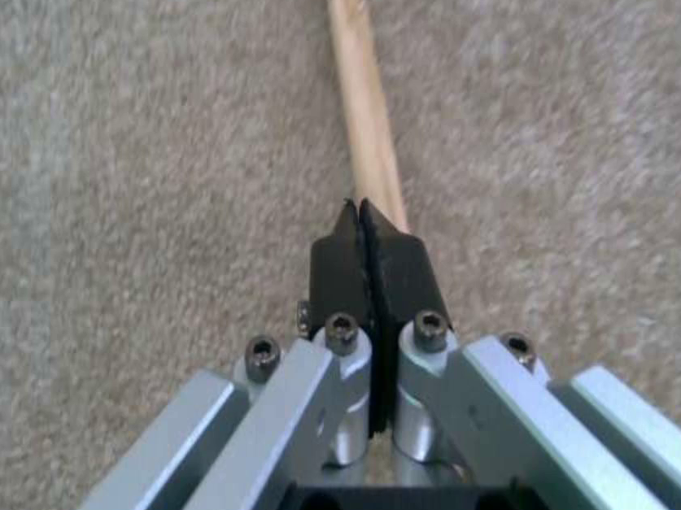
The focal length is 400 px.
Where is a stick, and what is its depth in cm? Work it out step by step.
Pixel: (352, 58)
Opposite edges: (339, 88), (380, 80)
Apparent size = √((380 − 339)² + (88 − 80)²) = 42 px
Actual size ≈ 1.5 cm
Distance from the camera = focal length × actual size ÷ apparent size = 400 × 1.5 ÷ 42 = 14.3 cm
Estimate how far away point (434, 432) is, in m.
0.093
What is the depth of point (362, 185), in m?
0.141
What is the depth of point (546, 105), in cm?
16.6
